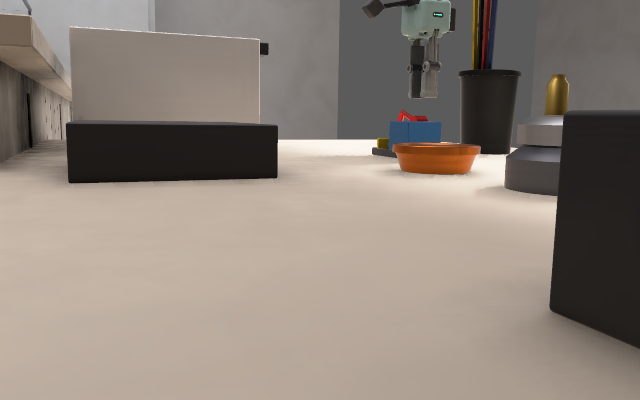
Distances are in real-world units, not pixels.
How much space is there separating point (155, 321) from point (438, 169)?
0.470 meters

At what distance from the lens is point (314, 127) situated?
19.094 feet

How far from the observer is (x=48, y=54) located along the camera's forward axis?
74.7 cm

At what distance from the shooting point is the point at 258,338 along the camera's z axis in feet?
0.485

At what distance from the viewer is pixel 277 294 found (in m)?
0.185

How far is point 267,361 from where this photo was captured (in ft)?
0.440

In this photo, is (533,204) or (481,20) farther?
(481,20)

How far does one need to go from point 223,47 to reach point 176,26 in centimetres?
465.5

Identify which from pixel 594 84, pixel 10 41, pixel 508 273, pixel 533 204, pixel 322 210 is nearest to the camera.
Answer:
pixel 508 273

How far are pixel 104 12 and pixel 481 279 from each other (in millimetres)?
4343

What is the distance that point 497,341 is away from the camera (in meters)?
0.148

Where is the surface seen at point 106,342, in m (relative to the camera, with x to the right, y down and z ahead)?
(-0.054, 0.036, 0.144)

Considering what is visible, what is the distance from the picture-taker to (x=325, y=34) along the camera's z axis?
572.7 cm

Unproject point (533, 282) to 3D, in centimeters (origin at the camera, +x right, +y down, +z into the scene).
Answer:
(7.6, 2.9, 20.3)

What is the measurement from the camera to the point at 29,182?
0.475 meters

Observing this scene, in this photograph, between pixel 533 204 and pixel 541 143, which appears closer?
pixel 533 204

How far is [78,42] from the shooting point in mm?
817

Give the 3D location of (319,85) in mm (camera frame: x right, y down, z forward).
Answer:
(-5, -1157, 5778)

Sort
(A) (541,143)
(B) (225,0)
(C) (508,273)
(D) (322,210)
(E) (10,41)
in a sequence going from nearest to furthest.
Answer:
(C) (508,273) → (D) (322,210) → (A) (541,143) → (E) (10,41) → (B) (225,0)

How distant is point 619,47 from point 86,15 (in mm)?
4984

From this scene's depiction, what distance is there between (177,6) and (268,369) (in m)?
5.507

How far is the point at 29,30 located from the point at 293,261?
458mm

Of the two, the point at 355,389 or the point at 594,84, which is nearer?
the point at 355,389
